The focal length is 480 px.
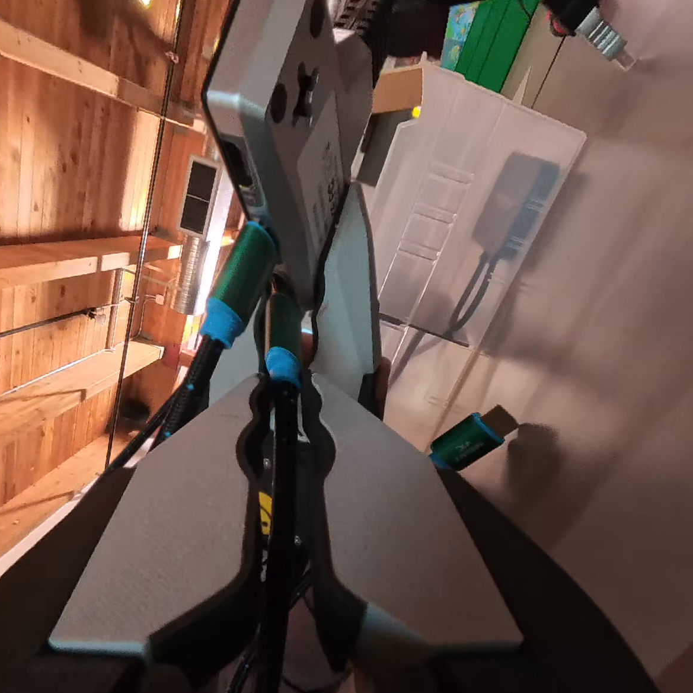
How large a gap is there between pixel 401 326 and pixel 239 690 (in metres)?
0.264

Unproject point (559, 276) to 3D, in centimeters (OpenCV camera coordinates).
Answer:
(10.1, -3.0, 25.5)

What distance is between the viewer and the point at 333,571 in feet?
0.228

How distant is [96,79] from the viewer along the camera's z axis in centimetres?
325.7

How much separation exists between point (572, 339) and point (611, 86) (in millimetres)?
187

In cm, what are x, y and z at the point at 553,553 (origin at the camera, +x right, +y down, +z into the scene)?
(6.2, 6.4, 14.6)

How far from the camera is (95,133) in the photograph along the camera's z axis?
3.933 metres

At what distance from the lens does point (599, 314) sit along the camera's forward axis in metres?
0.194

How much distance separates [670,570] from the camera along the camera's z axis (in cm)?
10.3

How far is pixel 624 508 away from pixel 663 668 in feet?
0.132

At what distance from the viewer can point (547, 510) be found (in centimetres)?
16.1

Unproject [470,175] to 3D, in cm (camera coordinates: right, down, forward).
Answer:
(7.1, -9.7, 31.9)

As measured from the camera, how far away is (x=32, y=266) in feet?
10.117

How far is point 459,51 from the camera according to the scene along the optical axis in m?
1.091

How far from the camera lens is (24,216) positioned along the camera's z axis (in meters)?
3.379

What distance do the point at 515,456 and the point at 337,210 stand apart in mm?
123
